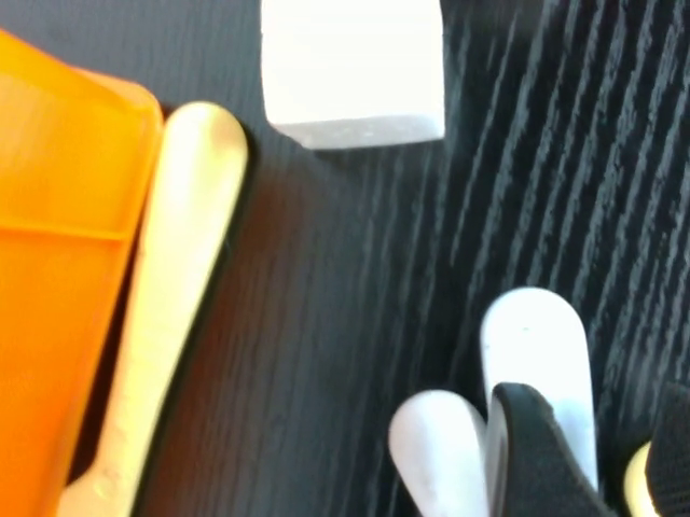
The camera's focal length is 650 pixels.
est. distance the cream utensil at (x=173, y=292) to the blue handle at (x=539, y=345): 8.8cm
the surface at (x=192, y=293) range from camera: 16.3cm
depth at the blue handle at (x=539, y=345): 14.5cm
Euclidean distance the surface at (x=298, y=441) to the surface at (x=604, y=63): 11.5cm
the cream utensil at (x=173, y=292) z-depth: 16.1cm
